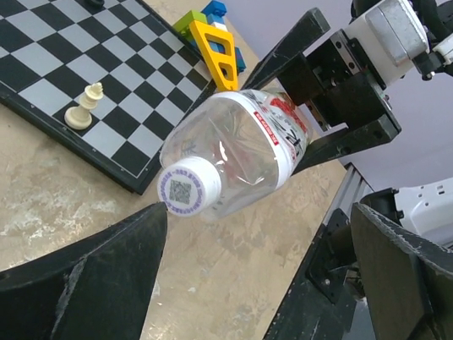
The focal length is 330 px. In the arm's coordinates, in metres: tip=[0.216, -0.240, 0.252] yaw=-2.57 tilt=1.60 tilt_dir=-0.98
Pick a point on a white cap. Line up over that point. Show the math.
White cap: pixel (190, 183)
Spot straight below the gripper: (78, 333)
Gap right in the image ≈ -0.021 m (measured in the arm's xy plane; from this camera angle, the point appears right of the landing spot)
Gap up in the image ≈ 0.022 m
Image right, in the arm's axes = (cos(yaw), sin(yaw)) = (cos(-2.57), sin(-2.57)) = (-0.841, -0.541)
Image up, in the arm's axes = (-sin(yaw), cos(yaw)) = (0.541, -0.841)
Move = gap right × image right + gap up × image up = -0.021 × (-0.841, -0.541) + 0.022 × (0.541, -0.841) = (0.030, -0.007) m
Goal = tip + move = (0.216, -0.240) + (0.030, -0.007) = (0.246, -0.247) m
Distance to move = √(0.030² + (-0.007)²) = 0.031 m
Already lined up (within 0.02 m)? 0.031 ≥ 0.02, so no
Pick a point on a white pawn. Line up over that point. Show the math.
White pawn: pixel (78, 116)
Spot straight below the gripper: (78, 333)
Gap right in the image ≈ -0.085 m
Gap up in the image ≈ 0.183 m
Image right, in the arm's axes = (cos(yaw), sin(yaw)) = (cos(-2.57), sin(-2.57)) = (-0.841, -0.541)
Image up, in the arm's axes = (-sin(yaw), cos(yaw)) = (0.541, -0.841)
Move = gap right × image right + gap up × image up = -0.085 × (-0.841, -0.541) + 0.183 × (0.541, -0.841) = (0.170, -0.108) m
Goal = tip + move = (0.216, -0.240) + (0.170, -0.108) = (0.386, -0.348) m
Distance to move = √(0.170² + (-0.108)²) = 0.201 m
Already lined up (within 0.02 m)? 0.201 ≥ 0.02, so no
